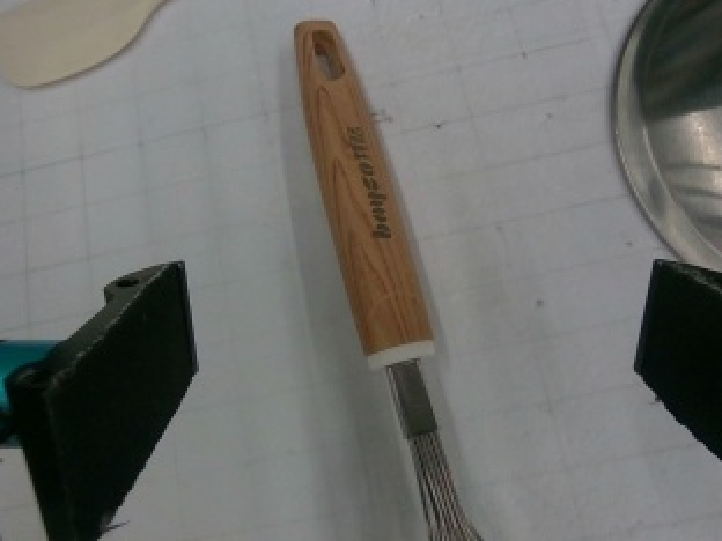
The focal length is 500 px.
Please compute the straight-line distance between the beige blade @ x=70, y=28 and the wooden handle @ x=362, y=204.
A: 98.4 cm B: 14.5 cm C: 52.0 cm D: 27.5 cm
B
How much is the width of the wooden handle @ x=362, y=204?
2.1 cm
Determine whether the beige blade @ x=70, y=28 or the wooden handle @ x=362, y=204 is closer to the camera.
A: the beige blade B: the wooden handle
B
